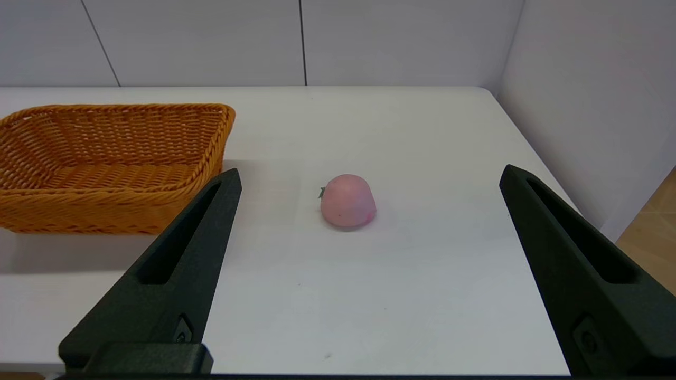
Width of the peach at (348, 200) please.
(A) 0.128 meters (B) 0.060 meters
B

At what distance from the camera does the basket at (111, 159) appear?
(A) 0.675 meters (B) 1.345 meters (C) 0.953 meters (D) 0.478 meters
D

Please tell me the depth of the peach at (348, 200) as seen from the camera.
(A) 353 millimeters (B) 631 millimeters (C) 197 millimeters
A

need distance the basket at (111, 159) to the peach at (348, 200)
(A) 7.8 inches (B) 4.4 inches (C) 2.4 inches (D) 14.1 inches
D

